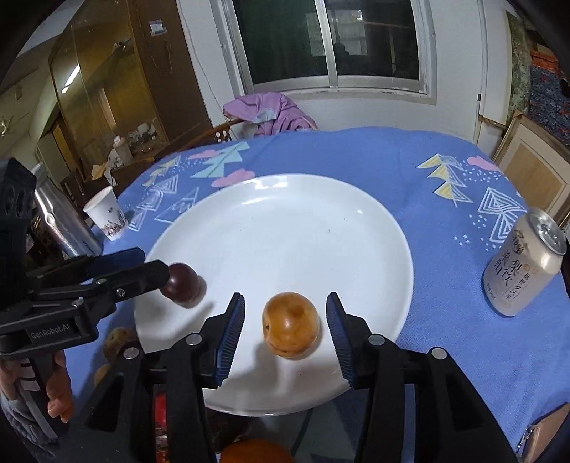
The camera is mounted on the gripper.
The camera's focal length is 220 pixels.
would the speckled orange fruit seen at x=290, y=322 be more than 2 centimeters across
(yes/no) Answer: Yes.
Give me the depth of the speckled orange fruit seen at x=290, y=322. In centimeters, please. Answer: From the lens, the speckled orange fruit seen at x=290, y=322 is about 12.7 centimeters away.
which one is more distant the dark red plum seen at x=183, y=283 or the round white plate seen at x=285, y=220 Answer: Depth comparison of the dark red plum seen at x=183, y=283 and the round white plate seen at x=285, y=220: the farther is the round white plate.
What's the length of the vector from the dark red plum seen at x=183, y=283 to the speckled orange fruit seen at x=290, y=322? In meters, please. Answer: A string stretched from the dark red plum seen at x=183, y=283 to the speckled orange fruit seen at x=290, y=322 would measure 0.105 meters.
